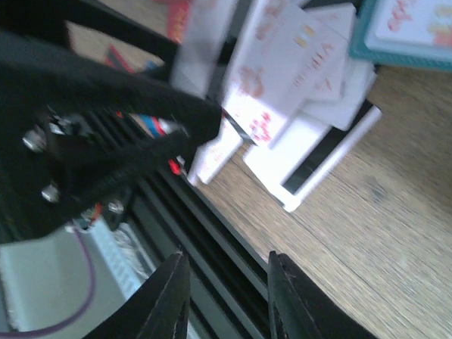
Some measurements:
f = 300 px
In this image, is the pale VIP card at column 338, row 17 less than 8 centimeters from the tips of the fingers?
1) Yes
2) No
2

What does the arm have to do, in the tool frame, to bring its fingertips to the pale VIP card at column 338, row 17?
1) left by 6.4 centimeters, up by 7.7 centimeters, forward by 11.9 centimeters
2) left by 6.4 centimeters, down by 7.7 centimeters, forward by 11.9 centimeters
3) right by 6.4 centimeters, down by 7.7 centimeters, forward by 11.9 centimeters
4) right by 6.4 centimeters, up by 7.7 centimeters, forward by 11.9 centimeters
4

